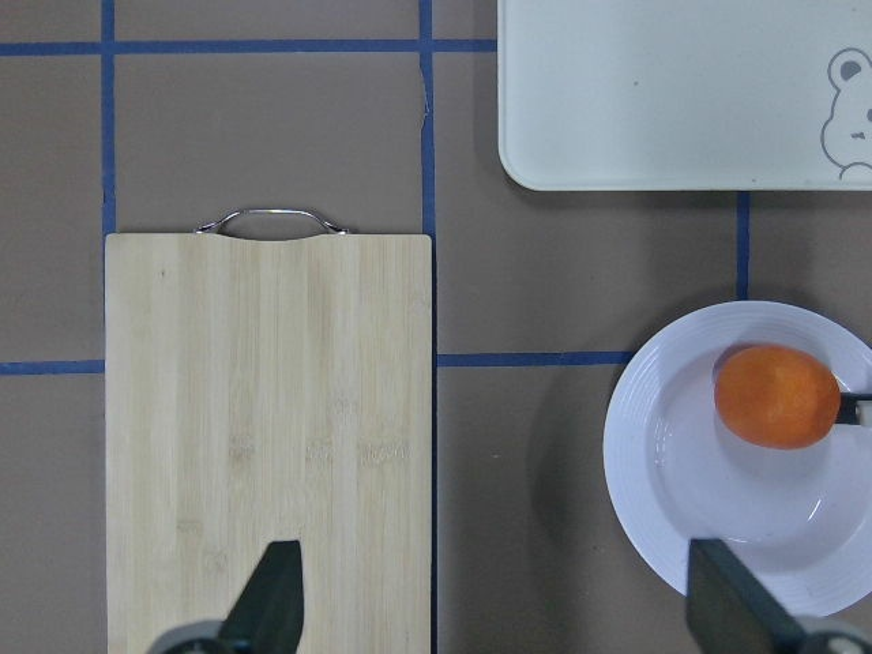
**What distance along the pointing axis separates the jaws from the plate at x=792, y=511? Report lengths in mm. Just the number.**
315

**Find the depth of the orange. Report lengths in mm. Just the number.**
434

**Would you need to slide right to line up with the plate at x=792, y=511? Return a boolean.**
True

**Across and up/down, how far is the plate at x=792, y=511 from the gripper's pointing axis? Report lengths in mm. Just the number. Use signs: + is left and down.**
-260, 118

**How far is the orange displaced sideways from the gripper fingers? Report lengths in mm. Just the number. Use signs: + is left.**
-220

